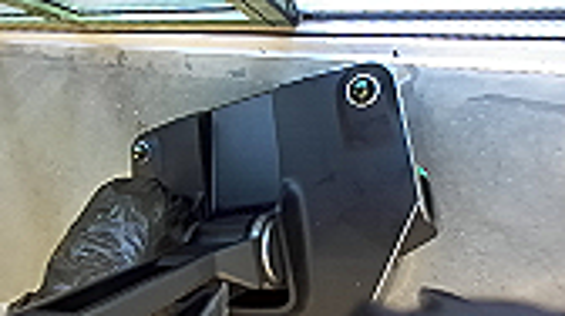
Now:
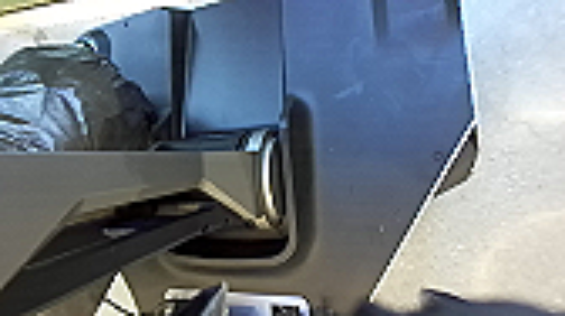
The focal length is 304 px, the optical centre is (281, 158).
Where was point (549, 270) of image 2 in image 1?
out of view
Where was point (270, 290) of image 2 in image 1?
out of view
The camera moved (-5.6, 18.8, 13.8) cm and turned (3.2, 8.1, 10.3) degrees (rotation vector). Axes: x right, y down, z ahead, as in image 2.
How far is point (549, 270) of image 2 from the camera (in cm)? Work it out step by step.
Same point in image 1: out of view, so can't triangulate
Depth by eye ≈ 57.8 cm
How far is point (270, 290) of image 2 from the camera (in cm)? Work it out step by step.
Same point in image 1: out of view, so can't triangulate
Depth by eye ≈ 40.1 cm
